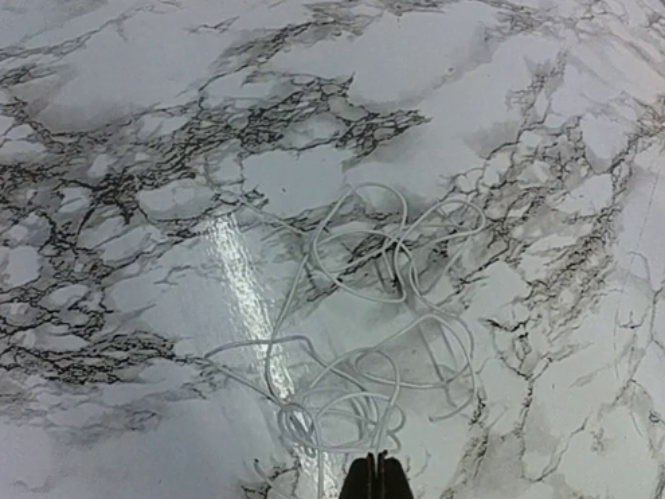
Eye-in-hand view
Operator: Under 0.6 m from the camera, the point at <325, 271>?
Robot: yes
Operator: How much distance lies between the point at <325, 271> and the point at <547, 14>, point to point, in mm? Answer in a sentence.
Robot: Between the point at <325, 271> and the point at <547, 14>, the distance is 353 mm.
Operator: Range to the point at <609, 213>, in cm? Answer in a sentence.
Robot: The camera sees the point at <609, 213> at a depth of 29.6 cm.
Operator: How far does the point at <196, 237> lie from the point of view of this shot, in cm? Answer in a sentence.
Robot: The point at <196, 237> appears at a camera distance of 22.3 cm.
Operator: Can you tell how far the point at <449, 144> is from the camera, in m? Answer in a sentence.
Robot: The point at <449, 144> sits 0.279 m from the camera.
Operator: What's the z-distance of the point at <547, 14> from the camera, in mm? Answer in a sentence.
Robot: The distance between the lens and the point at <547, 14> is 372 mm.
